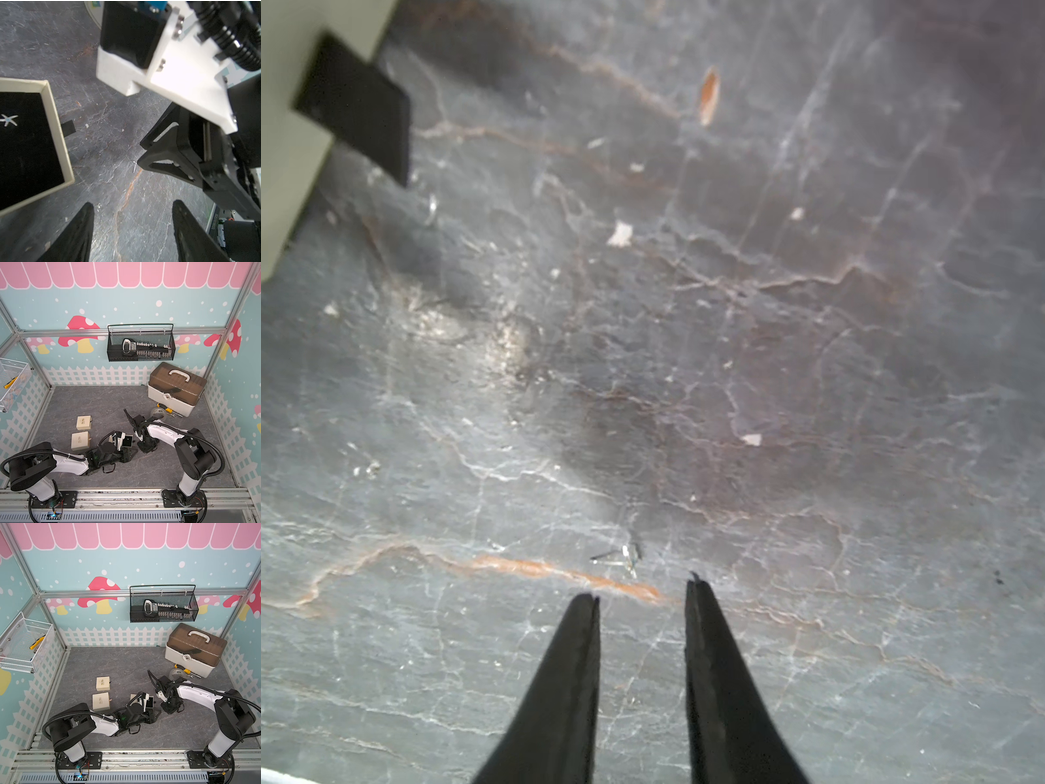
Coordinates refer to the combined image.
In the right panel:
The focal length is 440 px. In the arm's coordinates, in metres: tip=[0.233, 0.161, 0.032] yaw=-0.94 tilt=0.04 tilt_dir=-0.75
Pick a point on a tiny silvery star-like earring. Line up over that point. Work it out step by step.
Tiny silvery star-like earring: pixel (623, 556)
Where the gripper would land: (635, 540)
Gap right in the image ≈ -0.003 m
Gap up in the image ≈ -0.005 m
Image right, in the arm's axes = (cos(yaw), sin(yaw)) = (cos(-0.94), sin(-0.94)) = (0.590, -0.808)
Image up, in the arm's axes = (-sin(yaw), cos(yaw)) = (0.808, 0.590)
Move = gap right * image right + gap up * image up = -0.003 * (0.590, -0.808) + (-0.005) * (0.808, 0.590) = (-0.006, -0.001) m
Goal = tip + move = (0.233, 0.161) + (-0.006, -0.001) = (0.227, 0.160) m
Length of the move = sqrt((-0.006)^2 + (-0.001)^2) = 0.006 m
Lined up before the move (within 0.02 m)? 0.006 < 0.02, so yes
